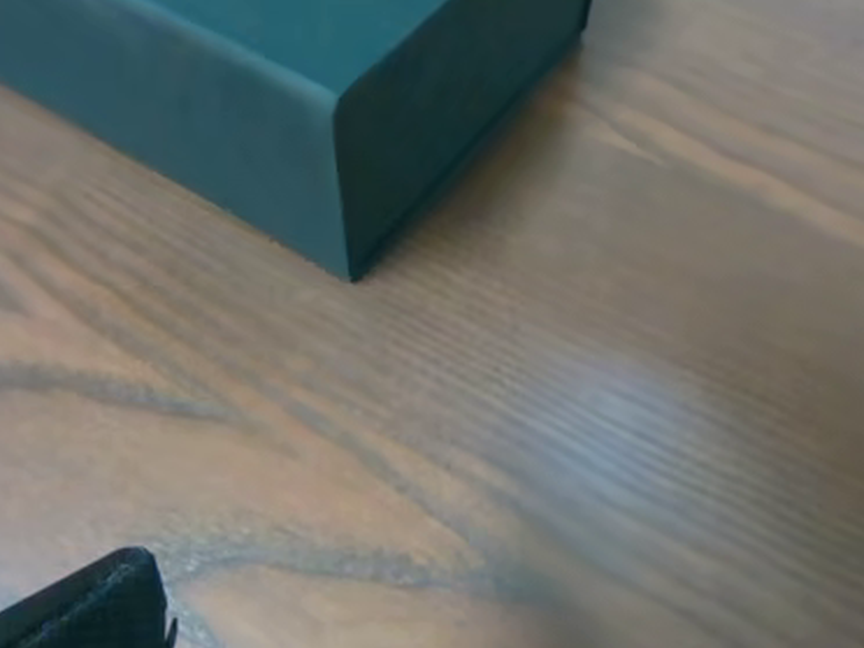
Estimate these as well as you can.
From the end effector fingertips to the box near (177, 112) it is 21 cm.
